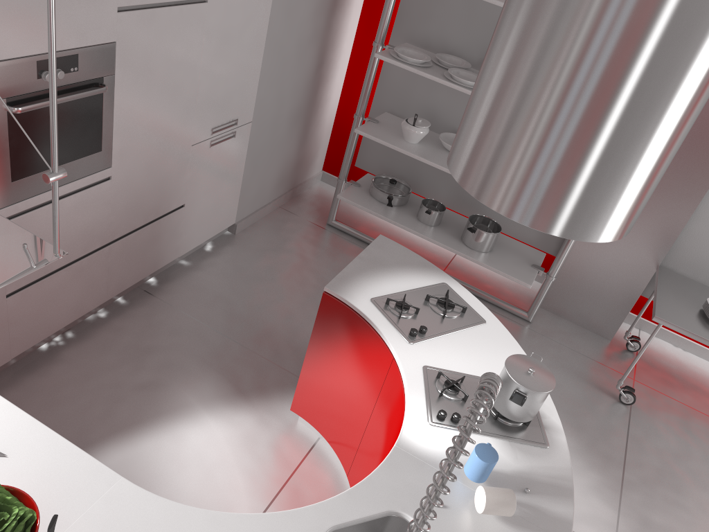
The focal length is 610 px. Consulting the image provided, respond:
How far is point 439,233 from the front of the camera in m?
4.29

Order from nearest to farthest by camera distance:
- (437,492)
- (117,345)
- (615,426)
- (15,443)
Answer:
(437,492), (15,443), (117,345), (615,426)

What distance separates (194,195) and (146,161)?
1.91 feet

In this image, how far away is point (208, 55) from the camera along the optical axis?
3.21 m

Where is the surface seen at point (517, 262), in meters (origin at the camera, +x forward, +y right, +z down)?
(4.22, 1.12, -0.02)

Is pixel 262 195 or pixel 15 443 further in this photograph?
pixel 262 195

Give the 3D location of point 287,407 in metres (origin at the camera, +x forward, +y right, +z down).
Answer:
(3.20, -0.35, 0.74)

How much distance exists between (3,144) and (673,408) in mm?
4056

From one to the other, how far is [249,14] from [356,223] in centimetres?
198

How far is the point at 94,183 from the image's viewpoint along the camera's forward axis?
2.89 m

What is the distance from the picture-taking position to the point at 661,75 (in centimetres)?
154

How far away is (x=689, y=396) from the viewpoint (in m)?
4.17

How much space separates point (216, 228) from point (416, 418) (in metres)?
2.41

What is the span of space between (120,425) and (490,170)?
2086 millimetres

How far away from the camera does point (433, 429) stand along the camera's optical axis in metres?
2.12

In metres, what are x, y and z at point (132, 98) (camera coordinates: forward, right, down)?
(2.84, -1.03, -0.77)

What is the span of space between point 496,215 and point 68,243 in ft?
9.58

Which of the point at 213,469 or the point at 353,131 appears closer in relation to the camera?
the point at 213,469

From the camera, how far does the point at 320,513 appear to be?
175cm

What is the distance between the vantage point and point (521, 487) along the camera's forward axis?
2.01 m

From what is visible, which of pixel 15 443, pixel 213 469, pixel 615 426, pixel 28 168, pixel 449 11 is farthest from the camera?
pixel 449 11

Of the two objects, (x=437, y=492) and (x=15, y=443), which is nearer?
(x=437, y=492)

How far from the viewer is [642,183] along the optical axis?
175 centimetres
